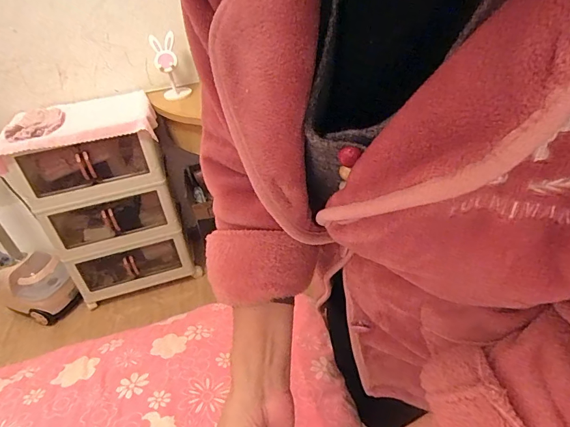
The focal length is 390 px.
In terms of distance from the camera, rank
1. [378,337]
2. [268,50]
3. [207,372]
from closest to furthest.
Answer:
[268,50]
[378,337]
[207,372]

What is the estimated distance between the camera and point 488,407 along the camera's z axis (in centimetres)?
25.9

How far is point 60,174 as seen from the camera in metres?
1.19

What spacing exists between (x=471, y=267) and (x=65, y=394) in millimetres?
725

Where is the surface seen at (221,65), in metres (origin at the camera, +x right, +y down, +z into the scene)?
(-0.037, -0.085, 0.221)

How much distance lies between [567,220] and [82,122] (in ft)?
4.43

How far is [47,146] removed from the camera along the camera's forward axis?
43.44 inches

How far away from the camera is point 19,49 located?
1.13m

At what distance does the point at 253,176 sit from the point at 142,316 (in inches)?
55.51

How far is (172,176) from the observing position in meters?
1.47

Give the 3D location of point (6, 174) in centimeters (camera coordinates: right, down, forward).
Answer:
(-78.3, -10.9, 107.9)

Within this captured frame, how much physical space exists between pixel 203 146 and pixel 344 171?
0.20 meters

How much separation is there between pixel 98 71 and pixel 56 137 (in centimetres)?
26.3

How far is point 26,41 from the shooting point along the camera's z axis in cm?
112.1

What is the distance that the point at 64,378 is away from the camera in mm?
719

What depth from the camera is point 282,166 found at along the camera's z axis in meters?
0.23

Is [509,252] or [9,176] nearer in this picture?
[509,252]

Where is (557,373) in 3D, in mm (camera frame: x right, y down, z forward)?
(175, 103, 257)

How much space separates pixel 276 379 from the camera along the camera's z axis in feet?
1.18

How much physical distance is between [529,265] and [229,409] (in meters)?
0.26

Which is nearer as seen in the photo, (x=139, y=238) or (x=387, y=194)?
(x=387, y=194)

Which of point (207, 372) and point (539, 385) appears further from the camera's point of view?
point (207, 372)

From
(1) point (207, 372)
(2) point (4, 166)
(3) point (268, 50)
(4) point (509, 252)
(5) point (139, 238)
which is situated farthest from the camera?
(5) point (139, 238)
